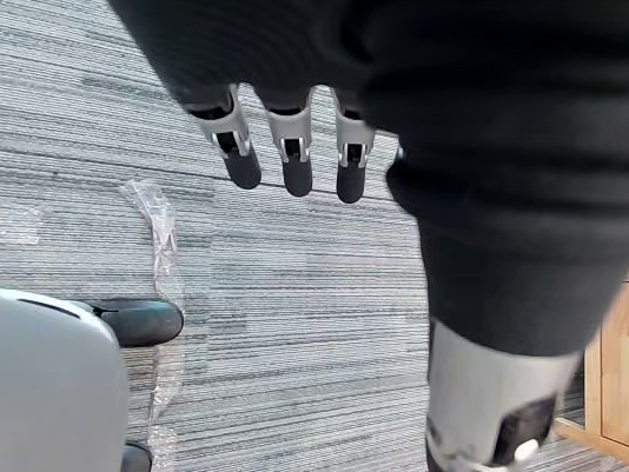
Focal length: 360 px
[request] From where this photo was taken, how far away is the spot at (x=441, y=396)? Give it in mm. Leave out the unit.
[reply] 74
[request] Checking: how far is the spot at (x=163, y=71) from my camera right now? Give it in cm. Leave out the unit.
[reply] 8.6
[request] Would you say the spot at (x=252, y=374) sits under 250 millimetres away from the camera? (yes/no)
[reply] No.
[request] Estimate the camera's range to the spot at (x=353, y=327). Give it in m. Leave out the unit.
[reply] 0.647
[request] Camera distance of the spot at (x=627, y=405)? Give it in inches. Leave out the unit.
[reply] 27.7
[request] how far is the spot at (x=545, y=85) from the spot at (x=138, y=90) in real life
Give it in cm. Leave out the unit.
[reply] 62.2
